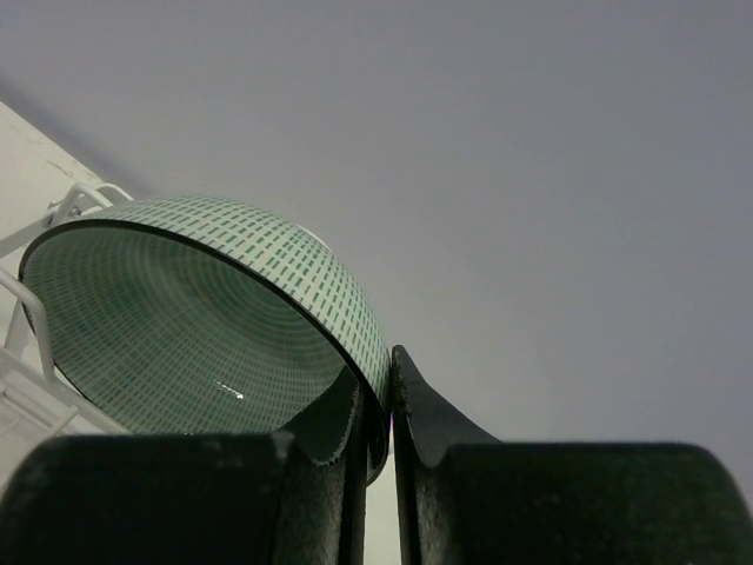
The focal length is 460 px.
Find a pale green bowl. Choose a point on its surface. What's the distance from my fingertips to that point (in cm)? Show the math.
Where the fingertips would meet: pixel (381, 345), depth ~ 14.9 cm
Pale green bowl: pixel (202, 314), depth ~ 17.2 cm
Forward = object depth - fingertip depth = 17.2 - 14.9 = 2.3 cm
Right of the fingertips ~ -6.7 cm
Down from the fingertips ~ -0.9 cm
Total distance = sqrt(forward**2 + right**2 + down**2) = sqrt(2.3**2 + (-6.7)**2 + (-0.9)**2) = 7.1 cm
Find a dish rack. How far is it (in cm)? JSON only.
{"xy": [42, 409], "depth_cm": 32.7}
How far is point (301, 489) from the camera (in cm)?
4.1
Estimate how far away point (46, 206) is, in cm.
39.1
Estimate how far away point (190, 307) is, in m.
0.169
